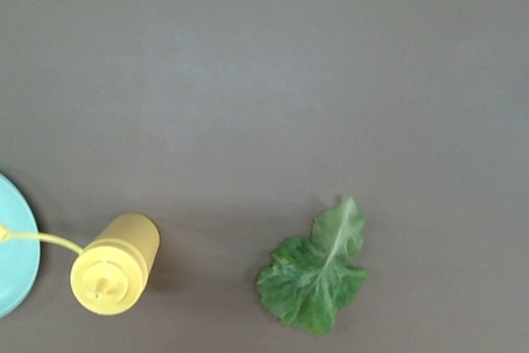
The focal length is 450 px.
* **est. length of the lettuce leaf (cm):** 15.8
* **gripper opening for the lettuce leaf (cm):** 10.4
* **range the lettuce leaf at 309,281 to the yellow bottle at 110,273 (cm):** 25.4
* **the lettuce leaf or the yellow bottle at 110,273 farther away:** lettuce leaf
